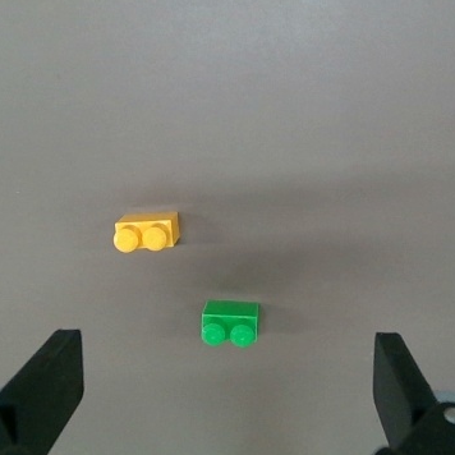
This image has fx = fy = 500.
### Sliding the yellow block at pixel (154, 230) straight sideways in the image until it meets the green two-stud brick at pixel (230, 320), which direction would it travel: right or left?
Right.

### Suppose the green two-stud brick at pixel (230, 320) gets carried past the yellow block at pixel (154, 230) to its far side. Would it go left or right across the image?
Left.

